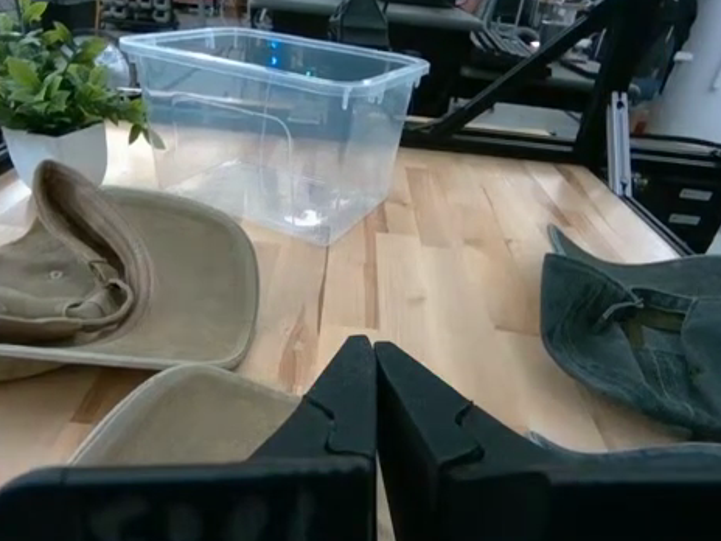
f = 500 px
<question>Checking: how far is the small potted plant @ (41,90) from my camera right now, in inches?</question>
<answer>Roughly 17.0 inches.</answer>
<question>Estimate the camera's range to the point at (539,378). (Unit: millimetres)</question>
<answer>Roughly 361 millimetres from the viewpoint.</answer>
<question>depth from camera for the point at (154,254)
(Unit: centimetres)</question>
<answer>About 42.0 centimetres from the camera.</answer>
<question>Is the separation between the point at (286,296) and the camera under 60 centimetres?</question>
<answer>Yes.</answer>
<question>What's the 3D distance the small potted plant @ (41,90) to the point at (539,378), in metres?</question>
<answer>About 0.481 metres, straight-line.</answer>
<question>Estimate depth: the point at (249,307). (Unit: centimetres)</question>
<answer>I'd estimate 37.8 centimetres.</answer>
